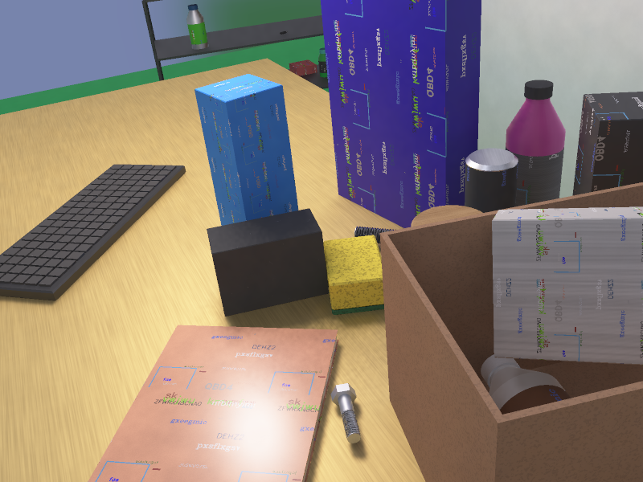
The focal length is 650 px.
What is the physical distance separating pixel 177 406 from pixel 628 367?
0.400 meters

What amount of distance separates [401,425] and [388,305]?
0.111 meters

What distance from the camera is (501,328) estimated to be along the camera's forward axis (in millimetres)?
448

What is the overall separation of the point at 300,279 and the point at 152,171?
435 mm

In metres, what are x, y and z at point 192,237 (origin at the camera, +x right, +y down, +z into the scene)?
(-0.171, -0.005, 0.868)

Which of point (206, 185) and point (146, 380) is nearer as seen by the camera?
point (146, 380)

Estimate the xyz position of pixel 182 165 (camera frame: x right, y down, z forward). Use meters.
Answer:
(-0.231, -0.127, 1.088)

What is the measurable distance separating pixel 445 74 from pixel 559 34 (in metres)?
0.648

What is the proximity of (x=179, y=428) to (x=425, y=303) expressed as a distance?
26.2cm

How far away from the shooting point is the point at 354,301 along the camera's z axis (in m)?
0.681

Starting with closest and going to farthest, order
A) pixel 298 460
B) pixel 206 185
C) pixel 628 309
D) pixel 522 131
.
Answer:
pixel 628 309, pixel 298 460, pixel 522 131, pixel 206 185

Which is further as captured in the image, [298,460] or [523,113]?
[523,113]

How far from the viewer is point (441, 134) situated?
712mm

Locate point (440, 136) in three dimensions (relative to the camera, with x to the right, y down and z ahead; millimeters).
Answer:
(130, -115, 714)

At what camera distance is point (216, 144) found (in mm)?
720

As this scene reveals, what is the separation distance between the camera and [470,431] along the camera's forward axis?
364 millimetres

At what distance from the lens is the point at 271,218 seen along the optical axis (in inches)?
28.29

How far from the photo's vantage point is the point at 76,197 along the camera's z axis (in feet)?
3.199

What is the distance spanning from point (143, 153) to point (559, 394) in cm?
87.7

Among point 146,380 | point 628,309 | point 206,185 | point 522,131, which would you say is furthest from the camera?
point 206,185

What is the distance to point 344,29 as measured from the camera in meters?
0.784

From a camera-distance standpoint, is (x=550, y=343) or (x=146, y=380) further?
(x=146, y=380)

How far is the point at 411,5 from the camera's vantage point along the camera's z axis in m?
0.678
